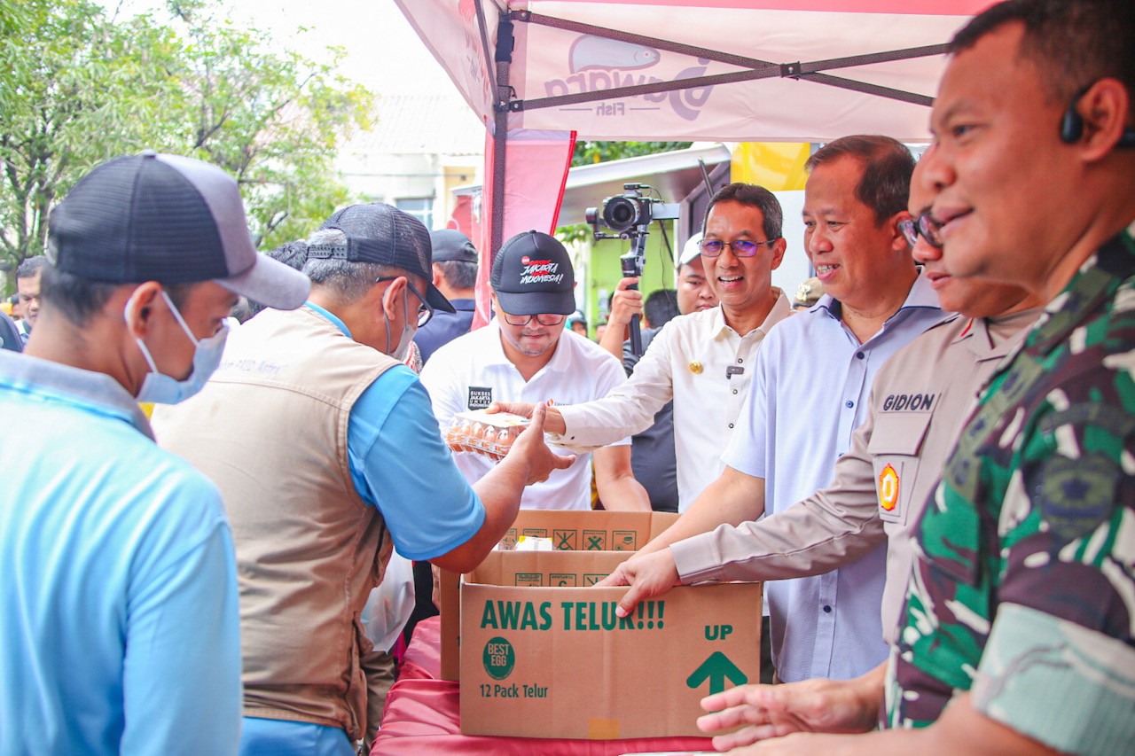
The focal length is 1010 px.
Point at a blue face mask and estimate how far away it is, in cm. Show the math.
Pixel: (199, 363)
Opposite edges: (150, 401), (222, 326)
Size in pixels = √((222 - 150)² + (401 - 326)²) = 104 px
Actual size ≈ 12.7 cm
Depth = focal length · actual size / size in pixels = 1010 · 12.7 / 104 = 123.3 cm
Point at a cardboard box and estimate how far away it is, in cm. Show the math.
Pixel: (590, 648)
Opposite edges: (442, 630), (758, 643)
Size in pixels = √((758 - 442)² + (643 - 630)²) = 316 px
Actual size ≈ 49.3 cm
Depth = focal length · actual size / size in pixels = 1010 · 49.3 / 316 = 157.6 cm
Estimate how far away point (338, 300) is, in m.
1.719
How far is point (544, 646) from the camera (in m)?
1.563
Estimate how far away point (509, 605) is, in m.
1.553
